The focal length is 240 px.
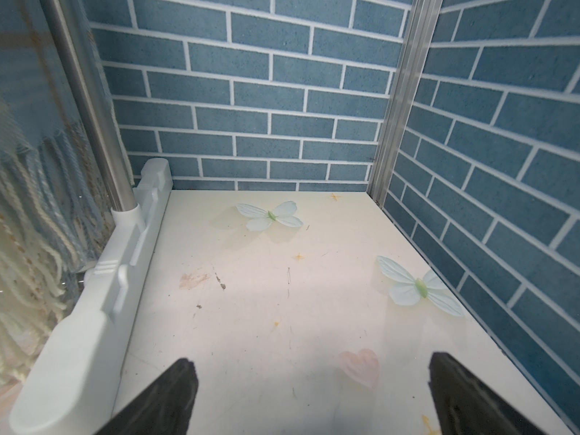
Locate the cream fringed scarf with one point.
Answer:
[11, 226]

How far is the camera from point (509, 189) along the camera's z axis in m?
0.30

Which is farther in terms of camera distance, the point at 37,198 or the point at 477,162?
the point at 477,162

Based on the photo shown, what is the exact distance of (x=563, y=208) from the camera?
0.24 m

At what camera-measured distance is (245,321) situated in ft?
0.82

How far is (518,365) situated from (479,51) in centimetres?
39.9

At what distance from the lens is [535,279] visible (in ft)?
0.87

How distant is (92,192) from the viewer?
0.856ft

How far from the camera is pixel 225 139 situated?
457mm

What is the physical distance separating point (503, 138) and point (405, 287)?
8.95 inches

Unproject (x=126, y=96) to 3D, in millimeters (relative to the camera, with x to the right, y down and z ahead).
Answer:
(-258, -179, 415)

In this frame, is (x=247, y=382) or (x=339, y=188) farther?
(x=339, y=188)

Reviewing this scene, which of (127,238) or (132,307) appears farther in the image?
(127,238)

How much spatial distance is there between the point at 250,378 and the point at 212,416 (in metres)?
0.04

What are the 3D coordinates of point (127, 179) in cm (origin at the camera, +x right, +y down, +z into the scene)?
(-17.3, -3.8, 27.8)

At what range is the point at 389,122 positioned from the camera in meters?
0.47

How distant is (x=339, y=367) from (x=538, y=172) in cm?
30.5

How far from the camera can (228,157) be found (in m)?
0.47
